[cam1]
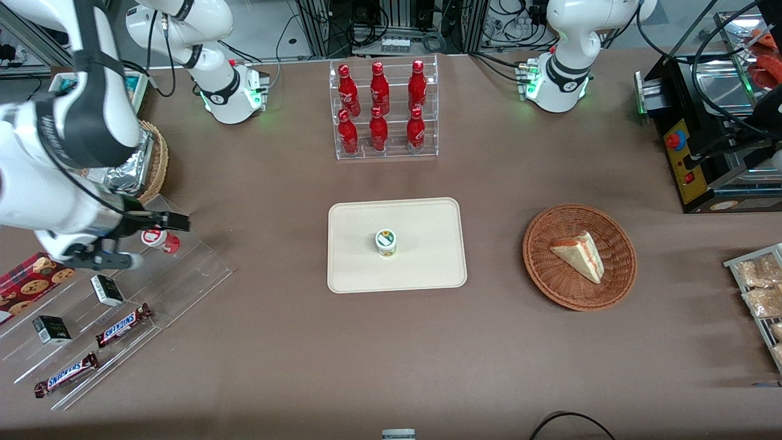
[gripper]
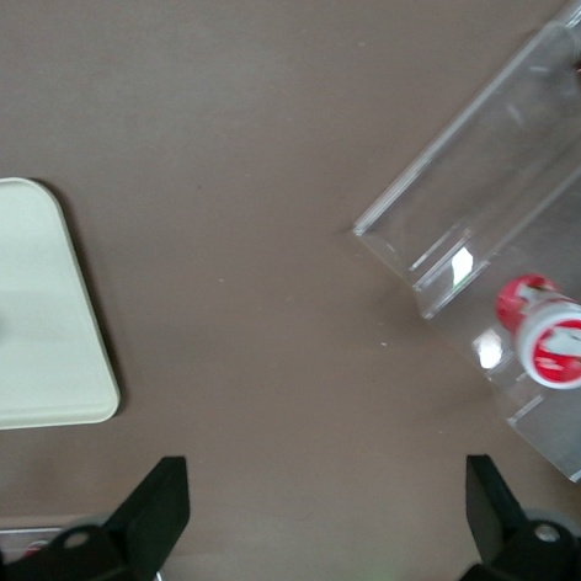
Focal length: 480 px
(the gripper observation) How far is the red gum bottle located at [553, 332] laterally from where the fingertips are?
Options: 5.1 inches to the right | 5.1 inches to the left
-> 5.1 inches to the right
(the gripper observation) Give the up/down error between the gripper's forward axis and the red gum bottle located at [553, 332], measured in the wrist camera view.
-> 0.5 inches up.
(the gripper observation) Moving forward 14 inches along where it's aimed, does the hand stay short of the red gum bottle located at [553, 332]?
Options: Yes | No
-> No
